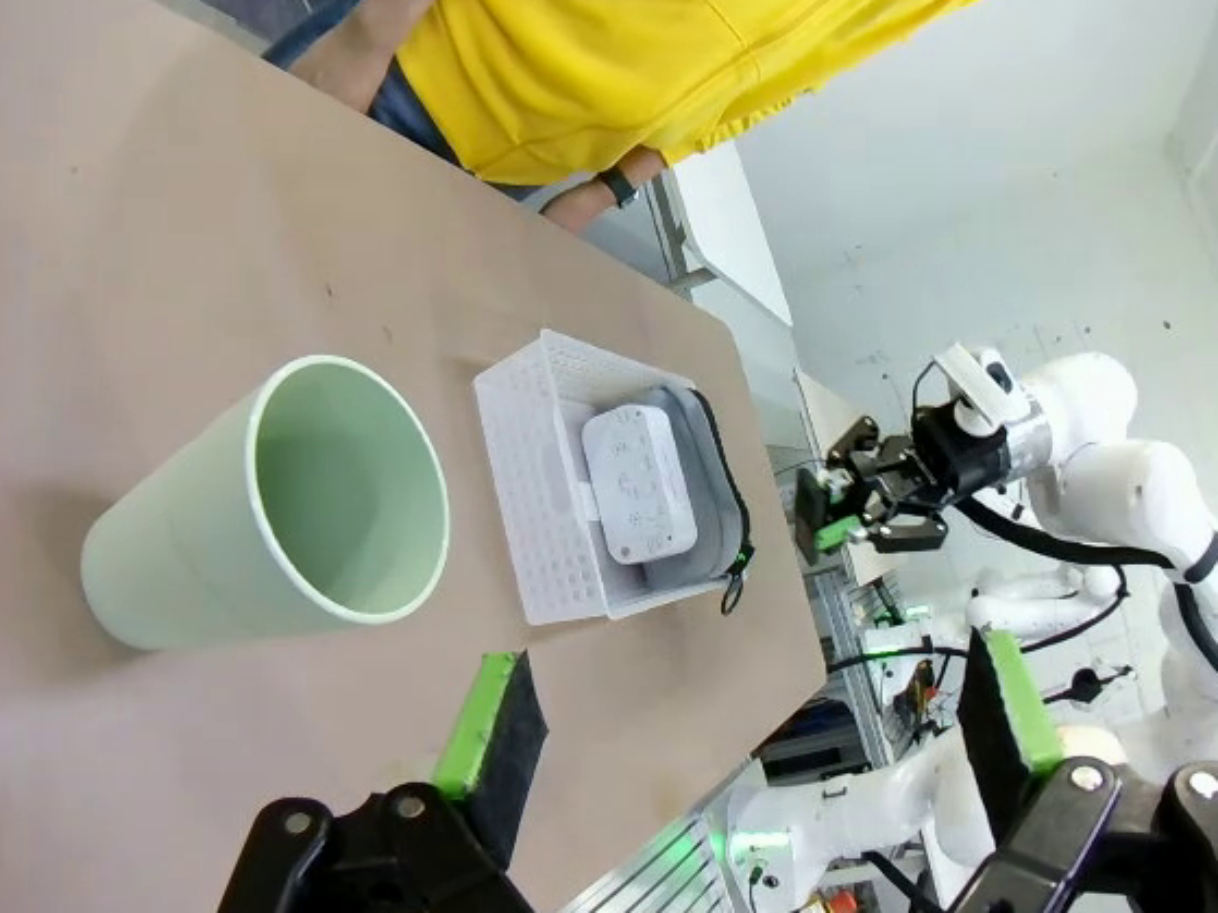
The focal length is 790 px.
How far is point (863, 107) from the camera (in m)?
2.66
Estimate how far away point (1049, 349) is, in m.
3.37
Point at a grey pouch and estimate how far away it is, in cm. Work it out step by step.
Location: (722, 550)
Endpoints: (691, 392), (699, 583)
Apparent span = √((699 - 691)² + (583 - 392)²) = 191 px
True span ≈ 17.7 cm
Distance from the camera = focal length × true span / apparent span = 790 × 17.7 / 191 = 73.2 cm
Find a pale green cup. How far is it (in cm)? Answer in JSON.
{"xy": [295, 517], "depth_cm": 29.2}
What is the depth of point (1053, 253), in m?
3.39
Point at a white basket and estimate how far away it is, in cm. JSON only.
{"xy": [539, 397], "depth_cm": 55.0}
